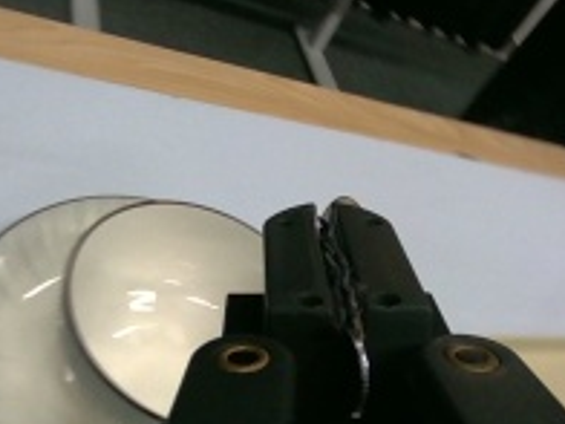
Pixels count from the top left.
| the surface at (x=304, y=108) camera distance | 23.4 inches |
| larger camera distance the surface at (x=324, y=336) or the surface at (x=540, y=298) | the surface at (x=540, y=298) |
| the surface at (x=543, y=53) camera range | 62.2 inches |
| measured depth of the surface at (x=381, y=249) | 3.8 inches |
